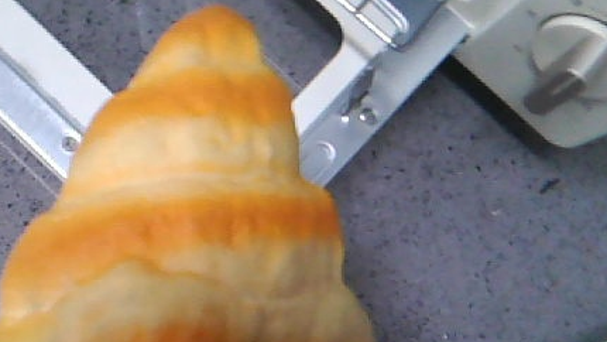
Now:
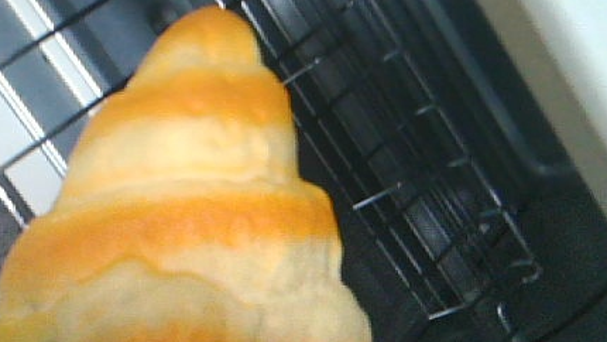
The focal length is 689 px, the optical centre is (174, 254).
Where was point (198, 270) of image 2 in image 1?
moved
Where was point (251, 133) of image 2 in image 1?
moved
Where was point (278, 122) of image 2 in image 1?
moved
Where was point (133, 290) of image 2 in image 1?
moved
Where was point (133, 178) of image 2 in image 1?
moved
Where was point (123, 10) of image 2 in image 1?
out of view
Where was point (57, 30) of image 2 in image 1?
out of view
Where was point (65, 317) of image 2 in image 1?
moved
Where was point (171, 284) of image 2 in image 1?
moved
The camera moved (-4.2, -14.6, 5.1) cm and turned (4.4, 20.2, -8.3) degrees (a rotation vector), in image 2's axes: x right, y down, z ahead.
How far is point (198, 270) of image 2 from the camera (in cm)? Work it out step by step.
In image 1: it moved, so can't triangulate
Depth by eye: about 11.2 cm
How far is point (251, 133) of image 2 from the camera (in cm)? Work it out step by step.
In image 1: it moved, so can't triangulate
Depth by eye: about 12.4 cm
